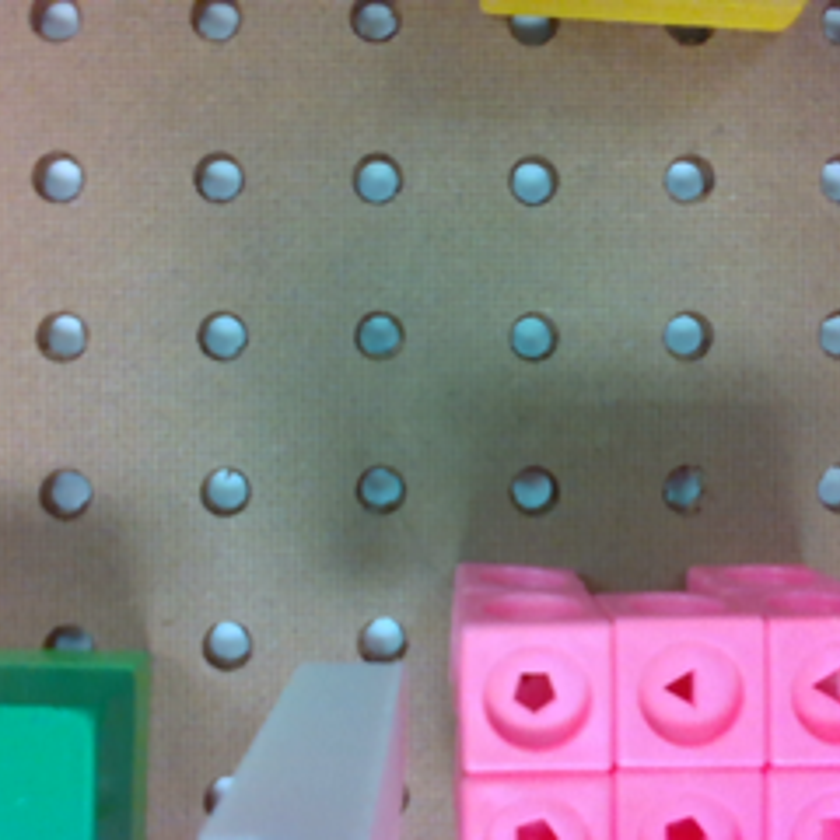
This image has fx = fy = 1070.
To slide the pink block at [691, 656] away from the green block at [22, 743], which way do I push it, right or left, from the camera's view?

right

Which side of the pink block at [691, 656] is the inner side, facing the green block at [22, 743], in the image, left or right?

left

